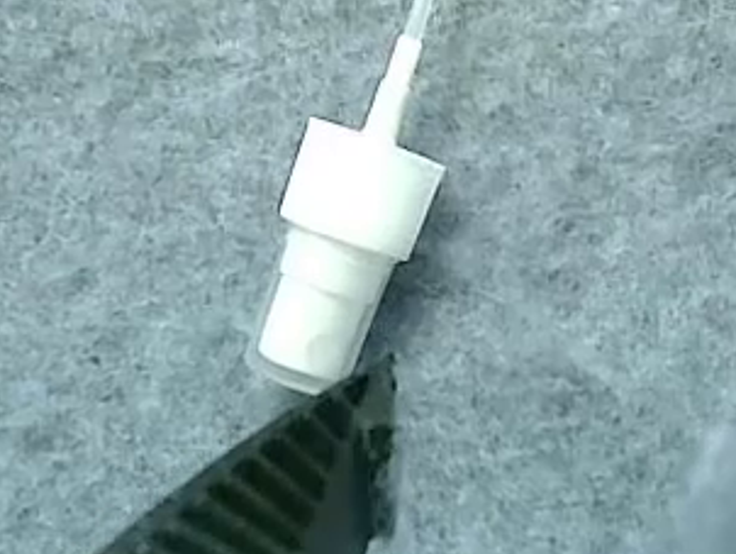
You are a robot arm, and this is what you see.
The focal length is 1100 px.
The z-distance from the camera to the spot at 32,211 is 199 millimeters.
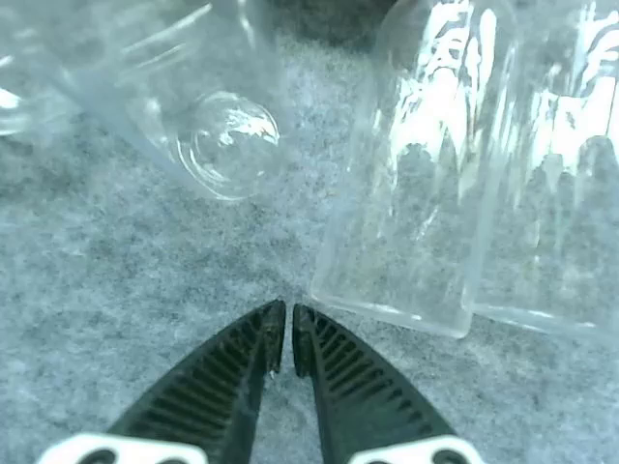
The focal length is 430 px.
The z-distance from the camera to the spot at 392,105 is 143 millimeters.
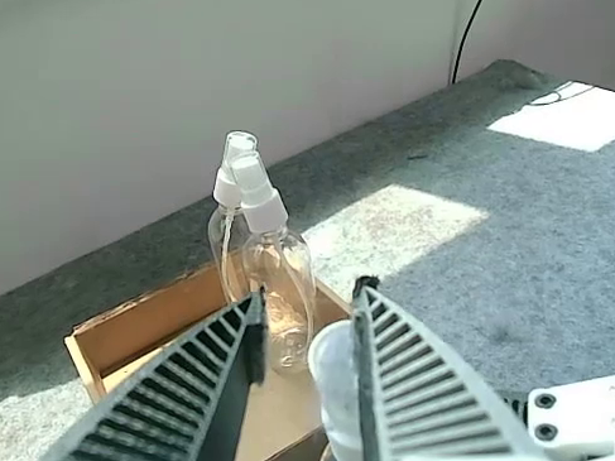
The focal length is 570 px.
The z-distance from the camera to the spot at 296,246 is 325 millimeters.
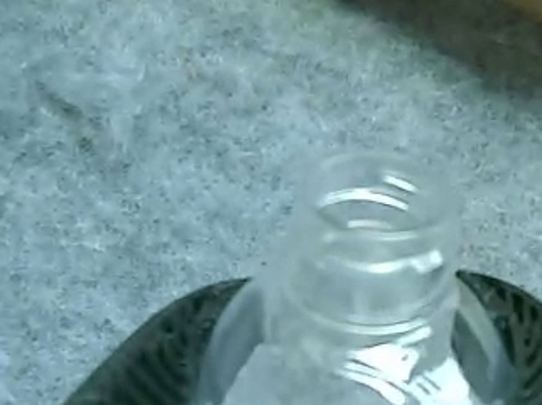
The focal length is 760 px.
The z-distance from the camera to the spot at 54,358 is 211 millimeters.
